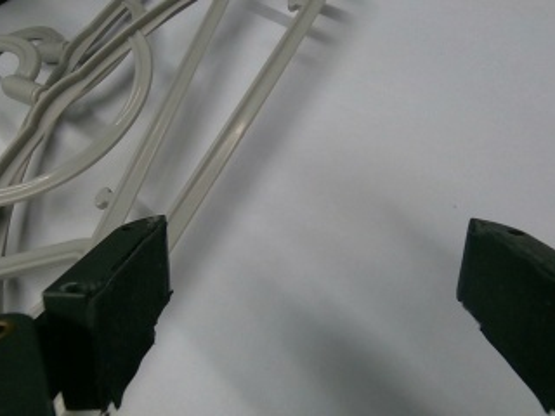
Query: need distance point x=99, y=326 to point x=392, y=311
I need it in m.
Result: Approximately 0.115m.
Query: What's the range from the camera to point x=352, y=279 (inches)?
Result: Depth: 6.2in.
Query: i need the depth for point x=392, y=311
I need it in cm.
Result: Looks like 14.8cm.
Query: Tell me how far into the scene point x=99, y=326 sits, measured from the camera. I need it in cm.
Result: Maybe 6.3cm.
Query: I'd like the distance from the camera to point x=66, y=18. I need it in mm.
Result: The camera is 293mm from point x=66, y=18.
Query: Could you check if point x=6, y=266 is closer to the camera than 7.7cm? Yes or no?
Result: No.
